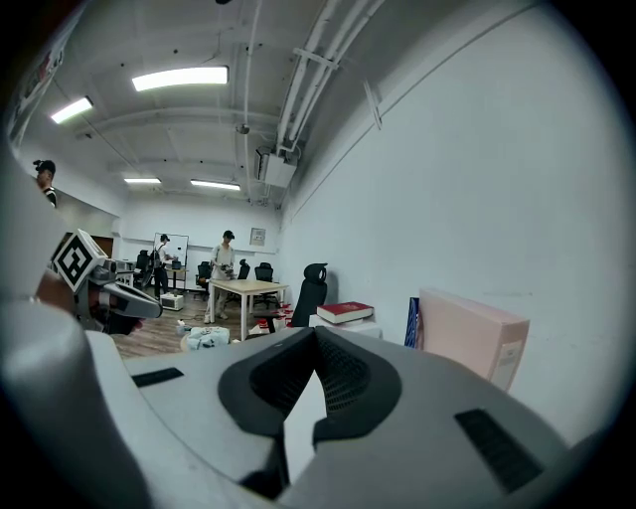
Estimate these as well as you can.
(1) closer to camera: the spot at pixel x=390, y=323 or the spot at pixel x=313, y=143? Format: JSON
Solution: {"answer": "spot at pixel x=390, y=323"}
(2) please estimate depth for the spot at pixel x=345, y=117
Give it in m. Format: JSON
Solution: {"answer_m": 1.4}
(3) closer to camera: the spot at pixel x=176, y=236 or the spot at pixel x=212, y=316? Format: JSON
Solution: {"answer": "spot at pixel x=212, y=316"}
